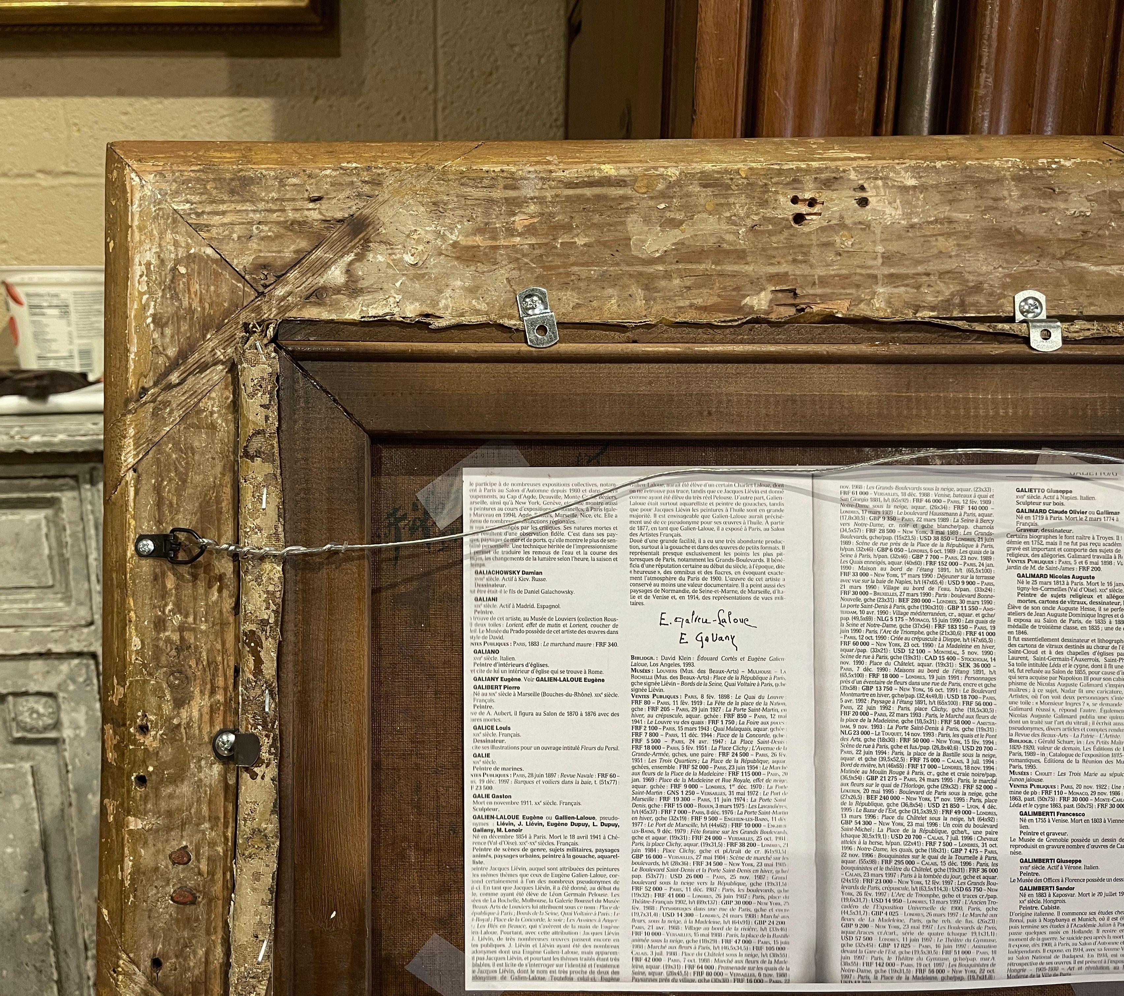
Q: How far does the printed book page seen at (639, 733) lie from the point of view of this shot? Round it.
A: Around 40 cm.
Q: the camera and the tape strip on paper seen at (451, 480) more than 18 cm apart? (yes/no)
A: Yes.
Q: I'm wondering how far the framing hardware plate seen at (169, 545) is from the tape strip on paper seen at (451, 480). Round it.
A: Around 11 cm.
